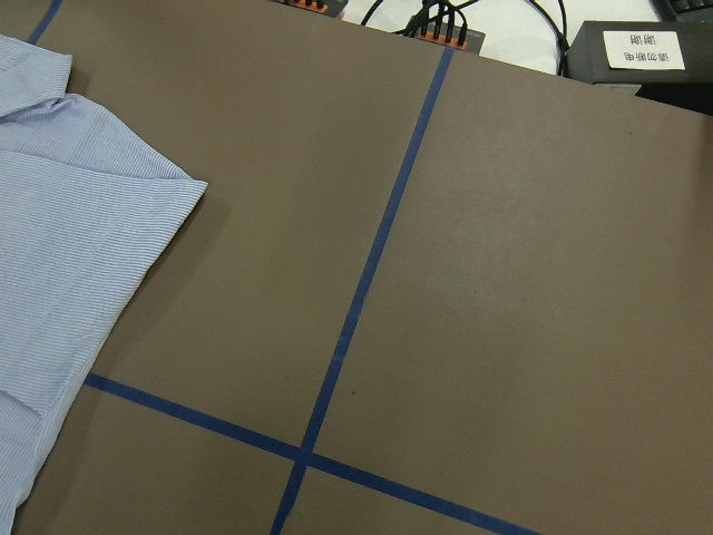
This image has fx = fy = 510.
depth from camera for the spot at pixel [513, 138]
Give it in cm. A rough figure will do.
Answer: 48 cm
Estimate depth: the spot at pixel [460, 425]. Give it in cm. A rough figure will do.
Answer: 40 cm
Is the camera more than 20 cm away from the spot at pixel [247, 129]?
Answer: yes
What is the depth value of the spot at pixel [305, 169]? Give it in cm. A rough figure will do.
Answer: 47 cm
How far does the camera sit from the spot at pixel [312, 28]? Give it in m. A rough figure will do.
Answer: 0.52 m
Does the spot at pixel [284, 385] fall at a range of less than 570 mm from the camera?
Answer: yes
